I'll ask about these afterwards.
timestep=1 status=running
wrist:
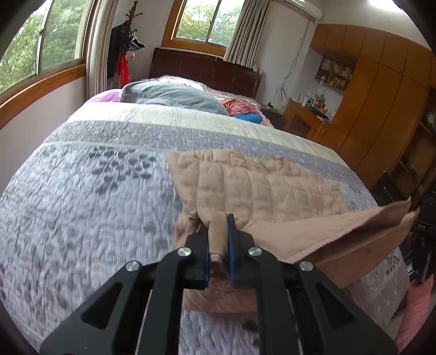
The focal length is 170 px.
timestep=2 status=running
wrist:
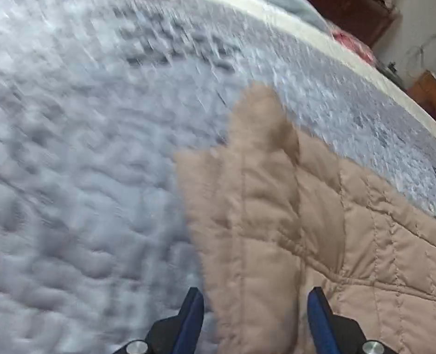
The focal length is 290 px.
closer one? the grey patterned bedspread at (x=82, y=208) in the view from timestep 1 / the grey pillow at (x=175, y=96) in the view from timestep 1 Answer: grey patterned bedspread
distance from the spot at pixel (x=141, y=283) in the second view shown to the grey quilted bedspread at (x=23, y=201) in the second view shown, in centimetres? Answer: 9.7
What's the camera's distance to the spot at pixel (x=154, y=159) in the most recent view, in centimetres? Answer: 21.2
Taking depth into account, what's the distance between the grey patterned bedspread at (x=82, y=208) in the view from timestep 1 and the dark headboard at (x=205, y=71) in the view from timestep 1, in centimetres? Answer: 260.3
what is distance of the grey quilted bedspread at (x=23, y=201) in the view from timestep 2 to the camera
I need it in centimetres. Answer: 15.7
